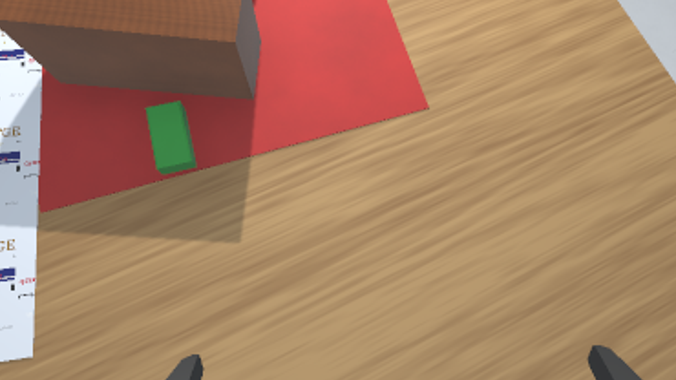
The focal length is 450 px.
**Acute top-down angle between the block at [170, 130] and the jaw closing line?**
75°

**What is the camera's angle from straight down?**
16°

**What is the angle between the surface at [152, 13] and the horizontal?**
0°

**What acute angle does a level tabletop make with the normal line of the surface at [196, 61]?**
0°

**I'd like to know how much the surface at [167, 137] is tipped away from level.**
0°

